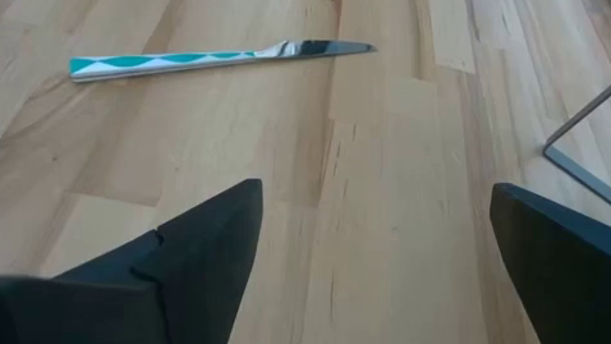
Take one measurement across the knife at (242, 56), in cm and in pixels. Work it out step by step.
Actual size ≈ 22.7 cm
Edges: (69, 70), (373, 47)
Apparent size = √((373 - 69)² + (70 - 47)²) = 305 px
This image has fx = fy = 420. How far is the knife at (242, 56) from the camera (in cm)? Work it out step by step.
Distance from the camera = focal length × actual size / apparent size = 420 × 22.7 / 305 = 31.3 cm
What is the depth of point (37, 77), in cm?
25.9
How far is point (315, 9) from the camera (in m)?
0.373
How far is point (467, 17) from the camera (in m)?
0.438
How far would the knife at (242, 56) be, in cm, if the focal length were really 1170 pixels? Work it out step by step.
Distance from the camera = focal length × actual size / apparent size = 1170 × 22.7 / 305 = 87.1 cm
